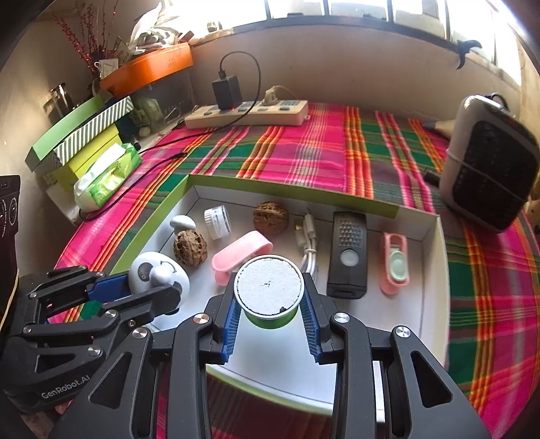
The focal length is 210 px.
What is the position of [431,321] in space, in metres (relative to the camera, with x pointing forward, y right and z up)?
(0.097, 0.110, -0.064)

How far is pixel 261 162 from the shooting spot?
0.256 m

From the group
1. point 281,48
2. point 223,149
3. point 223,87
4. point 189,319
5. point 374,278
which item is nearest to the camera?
point 189,319

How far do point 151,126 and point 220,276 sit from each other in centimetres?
49.4

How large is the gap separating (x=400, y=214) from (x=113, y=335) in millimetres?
205

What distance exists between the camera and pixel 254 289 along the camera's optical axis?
0.312 feet

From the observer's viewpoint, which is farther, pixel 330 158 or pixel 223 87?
pixel 223 87

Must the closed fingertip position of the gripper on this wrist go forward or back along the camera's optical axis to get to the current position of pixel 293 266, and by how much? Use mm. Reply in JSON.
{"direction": "back", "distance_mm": 27}

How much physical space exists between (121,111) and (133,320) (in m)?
0.457

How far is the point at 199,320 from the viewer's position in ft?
0.251

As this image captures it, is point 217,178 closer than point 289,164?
Yes

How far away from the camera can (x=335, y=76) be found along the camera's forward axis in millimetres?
355

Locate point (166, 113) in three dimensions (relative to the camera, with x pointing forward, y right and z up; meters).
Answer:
(0.444, -0.269, 0.297)

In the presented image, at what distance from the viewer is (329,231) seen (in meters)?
0.173

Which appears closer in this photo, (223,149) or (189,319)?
(189,319)

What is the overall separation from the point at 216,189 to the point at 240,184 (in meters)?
0.033

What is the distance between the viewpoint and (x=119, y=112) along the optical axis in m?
0.316

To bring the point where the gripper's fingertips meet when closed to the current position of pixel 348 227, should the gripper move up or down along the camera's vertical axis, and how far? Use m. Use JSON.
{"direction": "up", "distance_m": 0.036}

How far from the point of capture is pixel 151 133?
17.59 inches

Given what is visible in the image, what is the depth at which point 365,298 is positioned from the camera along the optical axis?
0.434 ft

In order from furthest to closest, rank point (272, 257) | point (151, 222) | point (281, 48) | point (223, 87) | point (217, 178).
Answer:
point (281, 48)
point (223, 87)
point (217, 178)
point (151, 222)
point (272, 257)

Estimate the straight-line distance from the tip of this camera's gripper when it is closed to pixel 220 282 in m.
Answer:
0.043

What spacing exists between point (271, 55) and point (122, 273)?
0.515 metres

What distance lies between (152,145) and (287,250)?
0.407 metres

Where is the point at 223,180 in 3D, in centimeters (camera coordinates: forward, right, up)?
(19.0, -4.3, 4.4)

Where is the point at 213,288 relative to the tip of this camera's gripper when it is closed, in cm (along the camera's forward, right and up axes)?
(2.6, -4.4, -1.3)

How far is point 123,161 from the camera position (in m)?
0.282
